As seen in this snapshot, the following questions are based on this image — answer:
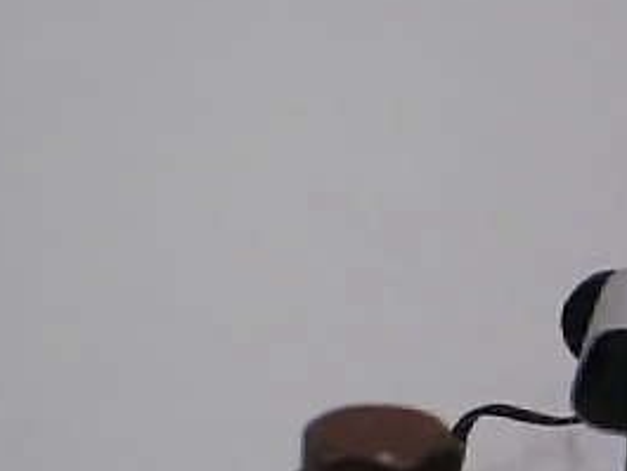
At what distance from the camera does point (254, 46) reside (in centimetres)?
56.7

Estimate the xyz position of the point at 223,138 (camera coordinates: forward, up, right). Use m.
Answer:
(0.581, 0.048, -0.044)

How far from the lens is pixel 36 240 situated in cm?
62.0

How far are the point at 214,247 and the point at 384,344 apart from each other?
0.328 ft

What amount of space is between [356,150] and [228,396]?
5.93 inches

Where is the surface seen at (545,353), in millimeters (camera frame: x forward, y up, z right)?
(568, -58, 114)

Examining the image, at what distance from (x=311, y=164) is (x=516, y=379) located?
14.8cm

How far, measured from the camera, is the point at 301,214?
58.1 centimetres

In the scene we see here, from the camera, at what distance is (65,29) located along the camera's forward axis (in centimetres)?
58.8

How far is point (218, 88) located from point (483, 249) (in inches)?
5.96

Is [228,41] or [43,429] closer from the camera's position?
[228,41]

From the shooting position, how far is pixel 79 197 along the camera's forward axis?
0.61 m

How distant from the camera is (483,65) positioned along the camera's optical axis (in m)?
0.54

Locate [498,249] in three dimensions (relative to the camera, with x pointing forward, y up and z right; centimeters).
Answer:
(56.1, -0.7, 8.9)

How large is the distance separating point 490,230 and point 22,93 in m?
0.25

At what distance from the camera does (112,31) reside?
1.909 ft

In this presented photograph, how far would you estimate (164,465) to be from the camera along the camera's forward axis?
635mm

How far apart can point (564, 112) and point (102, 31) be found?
0.748 feet

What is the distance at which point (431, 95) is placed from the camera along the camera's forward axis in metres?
0.55

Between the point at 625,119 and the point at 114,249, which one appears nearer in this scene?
the point at 625,119

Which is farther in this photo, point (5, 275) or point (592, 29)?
point (5, 275)
